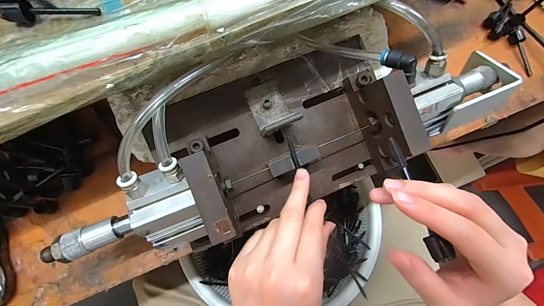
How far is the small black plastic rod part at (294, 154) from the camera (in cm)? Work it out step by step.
Edges: (287, 135), (298, 168)
True span ≈ 3.3 cm
Span in pixels = √((298 - 287)² + (168 - 135)²) = 35 px
Focal length ≈ 260 px
Depth = focal length · true span / span in pixels = 260 · 3.3 / 35 = 24.5 cm
